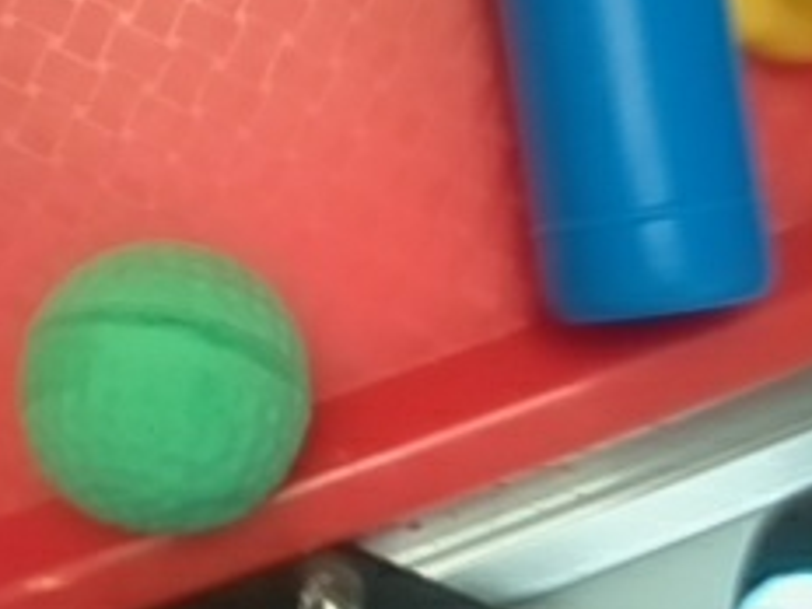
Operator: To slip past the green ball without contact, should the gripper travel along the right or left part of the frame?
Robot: right
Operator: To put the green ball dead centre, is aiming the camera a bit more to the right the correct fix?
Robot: no
